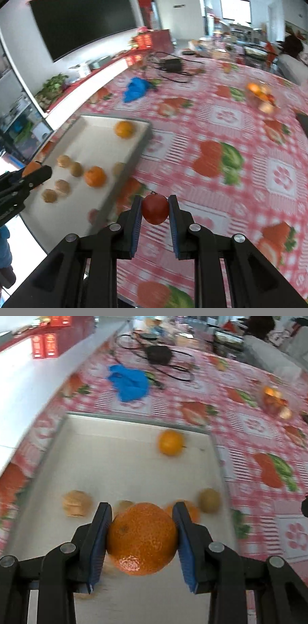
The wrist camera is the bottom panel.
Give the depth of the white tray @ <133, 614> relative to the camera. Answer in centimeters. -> Approx. 14.2 cm.
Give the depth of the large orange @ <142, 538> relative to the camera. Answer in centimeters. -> Approx. 8.9 cm.
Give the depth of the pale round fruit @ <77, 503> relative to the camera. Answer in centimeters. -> Approx. 19.1 cm.
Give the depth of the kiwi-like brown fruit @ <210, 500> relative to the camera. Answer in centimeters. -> Approx. 21.6 cm.
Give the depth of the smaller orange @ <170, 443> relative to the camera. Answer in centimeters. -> Approx. 26.8 cm.
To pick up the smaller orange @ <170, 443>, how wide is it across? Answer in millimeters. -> Approx. 38 mm.
